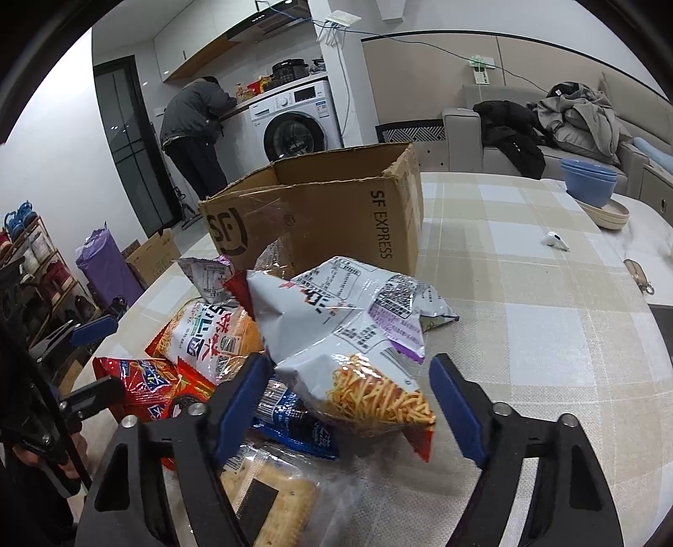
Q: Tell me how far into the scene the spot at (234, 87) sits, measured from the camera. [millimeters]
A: 1798 mm
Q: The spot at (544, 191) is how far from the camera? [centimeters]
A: 35.0 cm
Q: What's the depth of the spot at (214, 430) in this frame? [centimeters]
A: 6.3 cm
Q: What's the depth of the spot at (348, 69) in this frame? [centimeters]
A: 133.1 cm
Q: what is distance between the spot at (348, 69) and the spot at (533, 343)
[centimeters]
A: 201.0 cm
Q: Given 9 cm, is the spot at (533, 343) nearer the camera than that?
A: no
